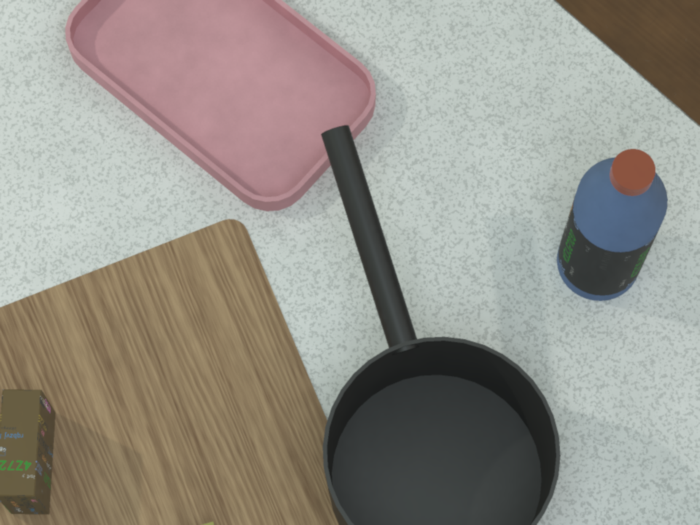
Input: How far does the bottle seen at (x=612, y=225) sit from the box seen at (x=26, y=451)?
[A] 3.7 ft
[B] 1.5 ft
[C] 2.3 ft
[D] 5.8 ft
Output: [B]
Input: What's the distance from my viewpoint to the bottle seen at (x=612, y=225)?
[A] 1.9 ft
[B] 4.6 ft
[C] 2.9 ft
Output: [B]
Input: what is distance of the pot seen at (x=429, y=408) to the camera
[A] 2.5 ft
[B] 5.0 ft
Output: [B]
